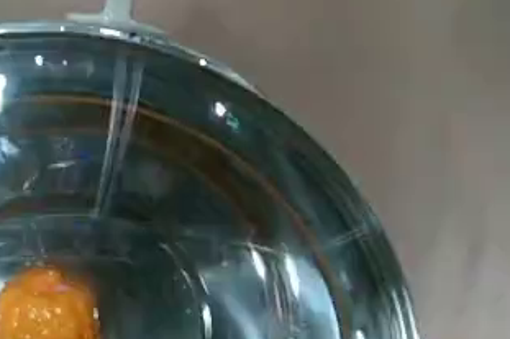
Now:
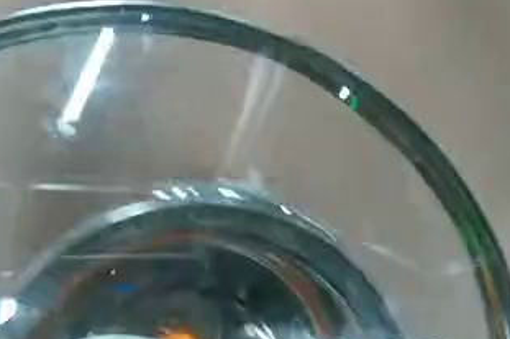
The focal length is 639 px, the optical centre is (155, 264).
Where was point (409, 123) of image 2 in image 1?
moved
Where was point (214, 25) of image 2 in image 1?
moved
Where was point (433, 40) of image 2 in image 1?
out of view
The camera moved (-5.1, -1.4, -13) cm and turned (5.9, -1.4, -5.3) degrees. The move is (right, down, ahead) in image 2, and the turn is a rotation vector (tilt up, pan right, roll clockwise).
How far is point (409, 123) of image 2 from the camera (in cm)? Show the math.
In image 1: it moved, so can't triangulate
Estimated depth ≈ 20.3 cm
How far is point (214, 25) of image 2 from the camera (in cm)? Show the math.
In image 1: it moved, so can't triangulate
Estimated depth ≈ 20.3 cm
